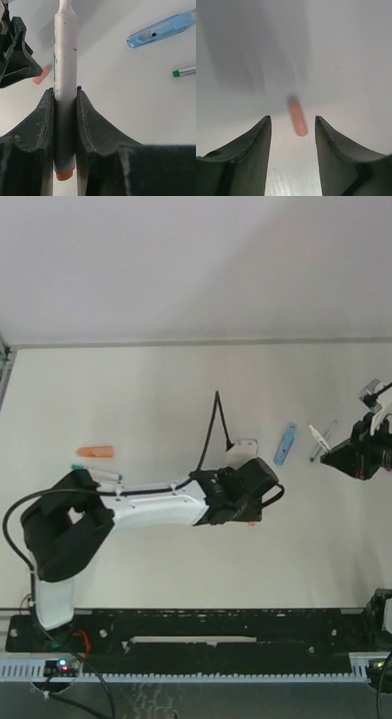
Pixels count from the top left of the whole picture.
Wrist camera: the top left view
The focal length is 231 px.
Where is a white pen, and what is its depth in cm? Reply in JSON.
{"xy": [65, 41], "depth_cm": 11.8}
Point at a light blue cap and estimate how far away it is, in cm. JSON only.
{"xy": [166, 28], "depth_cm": 33.5}
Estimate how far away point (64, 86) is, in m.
0.120
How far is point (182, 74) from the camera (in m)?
0.316
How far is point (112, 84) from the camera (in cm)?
34.5
